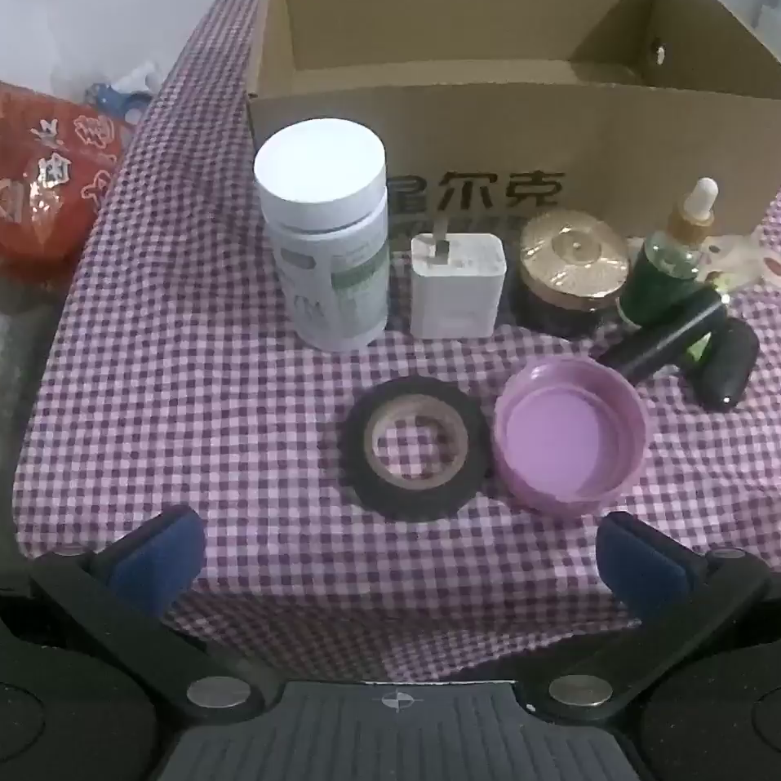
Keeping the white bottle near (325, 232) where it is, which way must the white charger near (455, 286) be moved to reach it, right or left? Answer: Left.
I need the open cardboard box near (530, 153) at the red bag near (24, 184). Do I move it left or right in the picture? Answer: Left.
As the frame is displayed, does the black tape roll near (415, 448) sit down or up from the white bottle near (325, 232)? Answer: Down.
